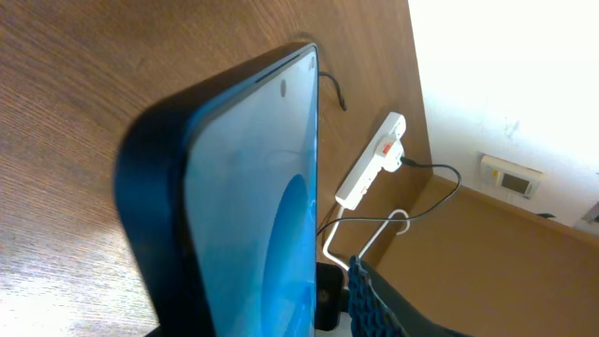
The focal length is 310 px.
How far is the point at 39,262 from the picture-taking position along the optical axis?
24.8cm

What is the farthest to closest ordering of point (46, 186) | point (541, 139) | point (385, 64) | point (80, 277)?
point (541, 139)
point (385, 64)
point (80, 277)
point (46, 186)

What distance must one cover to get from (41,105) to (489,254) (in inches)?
38.00

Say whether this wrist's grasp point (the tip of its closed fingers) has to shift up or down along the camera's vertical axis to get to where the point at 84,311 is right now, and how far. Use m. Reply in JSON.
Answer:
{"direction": "down", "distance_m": 0.105}

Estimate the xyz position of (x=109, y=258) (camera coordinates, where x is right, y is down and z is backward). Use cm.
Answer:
(-18.4, 8.6, -29.1)

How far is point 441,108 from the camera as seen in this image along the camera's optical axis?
2.201 ft

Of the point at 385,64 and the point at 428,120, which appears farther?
the point at 428,120

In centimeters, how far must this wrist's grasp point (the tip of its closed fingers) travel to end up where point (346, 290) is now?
13.0

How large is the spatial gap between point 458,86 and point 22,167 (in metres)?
0.64

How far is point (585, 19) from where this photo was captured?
1.190 feet

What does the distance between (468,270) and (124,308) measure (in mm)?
827

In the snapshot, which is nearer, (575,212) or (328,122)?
(328,122)

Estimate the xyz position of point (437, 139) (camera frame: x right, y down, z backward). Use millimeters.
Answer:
(357, -76, -788)

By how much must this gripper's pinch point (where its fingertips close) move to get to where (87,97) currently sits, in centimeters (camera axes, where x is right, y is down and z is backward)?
(-16.0, -8.8, -13.3)

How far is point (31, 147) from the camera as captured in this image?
21.5 centimetres

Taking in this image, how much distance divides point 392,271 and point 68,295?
820mm

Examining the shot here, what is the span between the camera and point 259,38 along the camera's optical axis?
1.039 ft

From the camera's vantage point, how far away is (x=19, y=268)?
0.785 ft

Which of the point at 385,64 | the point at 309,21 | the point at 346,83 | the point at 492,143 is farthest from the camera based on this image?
the point at 492,143

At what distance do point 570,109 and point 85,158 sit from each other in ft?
2.15

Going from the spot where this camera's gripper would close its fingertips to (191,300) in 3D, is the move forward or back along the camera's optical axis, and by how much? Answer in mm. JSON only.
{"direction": "back", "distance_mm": 58}

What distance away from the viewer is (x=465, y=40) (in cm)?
48.6

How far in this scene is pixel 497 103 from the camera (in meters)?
0.56

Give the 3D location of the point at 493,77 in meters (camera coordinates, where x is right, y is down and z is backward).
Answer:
(0.330, -0.157, -0.514)

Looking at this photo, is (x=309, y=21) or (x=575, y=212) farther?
(x=575, y=212)

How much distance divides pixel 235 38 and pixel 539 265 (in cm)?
89.8

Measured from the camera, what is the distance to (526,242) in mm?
796
